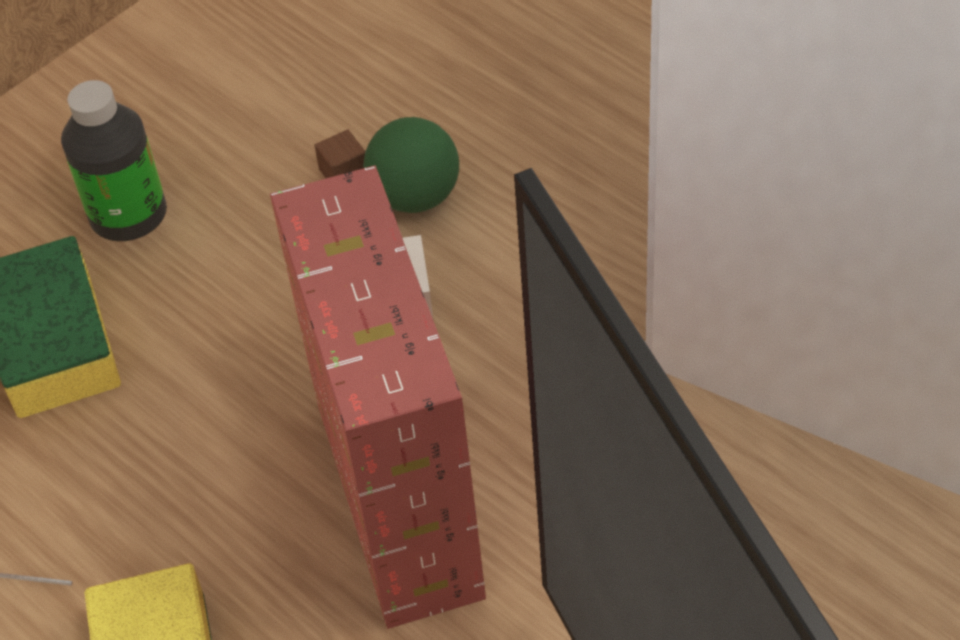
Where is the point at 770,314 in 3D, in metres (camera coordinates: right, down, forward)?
(0.172, -0.003, 1.067)

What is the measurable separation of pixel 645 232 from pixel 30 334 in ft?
1.376

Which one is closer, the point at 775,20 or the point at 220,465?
the point at 775,20

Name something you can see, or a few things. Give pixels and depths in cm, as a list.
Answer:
- sponge (51, 329): 117.2 cm
- bottle (112, 164): 120.9 cm

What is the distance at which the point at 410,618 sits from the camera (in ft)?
3.493

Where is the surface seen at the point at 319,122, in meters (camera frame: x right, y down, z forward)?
(-0.119, -0.146, 1.330)

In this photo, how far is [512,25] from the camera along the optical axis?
1381mm

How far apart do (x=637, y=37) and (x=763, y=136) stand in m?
0.424

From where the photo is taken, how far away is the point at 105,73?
1.376 meters

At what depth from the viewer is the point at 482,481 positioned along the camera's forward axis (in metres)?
1.127

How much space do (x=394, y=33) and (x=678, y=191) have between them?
16.71 inches

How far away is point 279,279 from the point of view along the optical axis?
4.065 feet

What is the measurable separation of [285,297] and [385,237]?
0.264 metres

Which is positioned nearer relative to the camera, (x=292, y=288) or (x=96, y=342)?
(x=292, y=288)

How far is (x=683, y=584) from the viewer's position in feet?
2.355

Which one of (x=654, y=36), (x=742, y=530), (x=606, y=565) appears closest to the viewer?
(x=742, y=530)

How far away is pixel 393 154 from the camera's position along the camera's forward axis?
122.1cm

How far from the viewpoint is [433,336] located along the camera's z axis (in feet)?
3.069
